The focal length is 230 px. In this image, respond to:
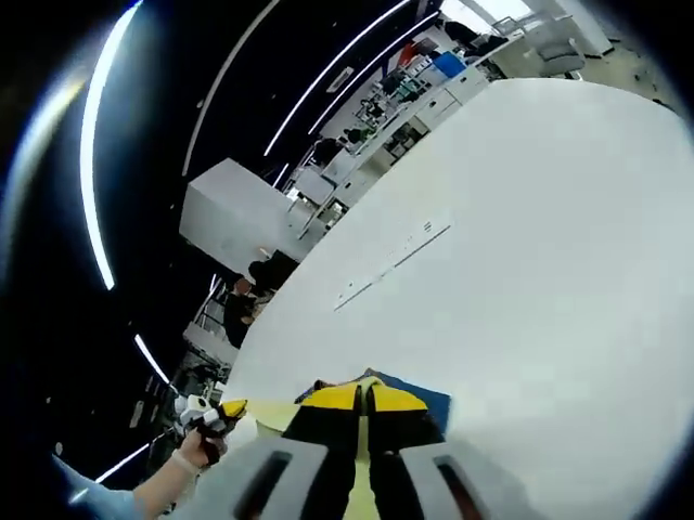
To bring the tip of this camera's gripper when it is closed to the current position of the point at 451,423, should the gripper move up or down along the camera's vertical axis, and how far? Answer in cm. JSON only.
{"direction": "down", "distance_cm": 6.1}

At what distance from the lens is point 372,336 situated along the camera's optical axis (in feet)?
1.01

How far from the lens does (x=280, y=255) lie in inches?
99.15

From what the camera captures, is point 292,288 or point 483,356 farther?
point 292,288

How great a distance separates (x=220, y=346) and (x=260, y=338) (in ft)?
16.34

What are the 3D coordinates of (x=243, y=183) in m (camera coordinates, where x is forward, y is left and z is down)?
(2.609, 1.548, -1.237)

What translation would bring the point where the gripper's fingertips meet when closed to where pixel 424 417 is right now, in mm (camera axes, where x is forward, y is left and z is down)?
(-52, -15, 1)

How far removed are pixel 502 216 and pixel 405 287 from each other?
0.16m

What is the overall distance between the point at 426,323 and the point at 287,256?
251.2 cm

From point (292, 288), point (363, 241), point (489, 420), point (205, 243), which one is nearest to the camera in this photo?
point (489, 420)

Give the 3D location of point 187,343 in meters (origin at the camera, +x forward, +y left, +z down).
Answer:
(4.320, 4.266, 1.694)

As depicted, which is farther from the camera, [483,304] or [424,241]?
[424,241]

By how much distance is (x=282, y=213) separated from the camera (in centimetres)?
278.9

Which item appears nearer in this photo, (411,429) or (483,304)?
(411,429)

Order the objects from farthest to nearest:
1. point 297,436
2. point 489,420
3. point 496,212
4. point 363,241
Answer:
point 363,241
point 496,212
point 489,420
point 297,436

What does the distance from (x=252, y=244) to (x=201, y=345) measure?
385.4 cm

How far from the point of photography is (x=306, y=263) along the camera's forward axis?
3.546 feet

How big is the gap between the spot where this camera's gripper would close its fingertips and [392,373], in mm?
121

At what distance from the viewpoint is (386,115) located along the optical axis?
13.618ft

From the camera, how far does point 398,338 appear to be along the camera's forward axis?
0.861ft

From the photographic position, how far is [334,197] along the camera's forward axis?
2.18 metres

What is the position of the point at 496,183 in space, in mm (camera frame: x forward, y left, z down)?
(259, -191, -129)

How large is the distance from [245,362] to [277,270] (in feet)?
5.43

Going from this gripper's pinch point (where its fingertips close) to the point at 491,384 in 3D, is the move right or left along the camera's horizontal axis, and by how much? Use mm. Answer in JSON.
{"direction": "right", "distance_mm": 89}

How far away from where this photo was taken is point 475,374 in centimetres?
15.5

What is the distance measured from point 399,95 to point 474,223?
532.1 cm

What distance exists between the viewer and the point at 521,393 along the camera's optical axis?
113 millimetres
